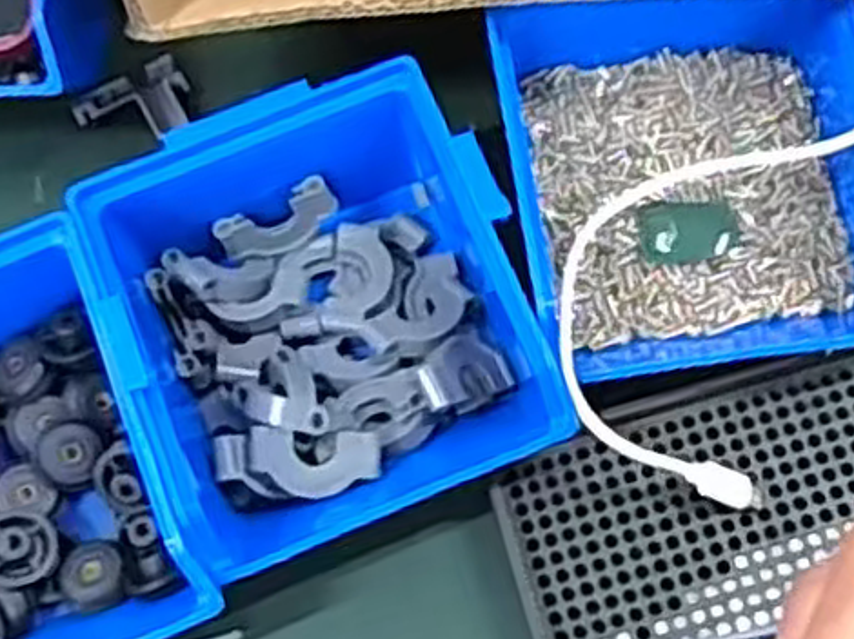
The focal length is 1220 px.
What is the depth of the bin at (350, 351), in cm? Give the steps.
Edges: (241, 106), (404, 511)
Physical size ≈ 13.7 cm
Size in pixels = sqrt((404 - 241)^2 + (511 - 106)^2) = 437 px
Depth = focal length * physical size / size in pixels = 1220 * 13.7 / 437 = 38.2 cm
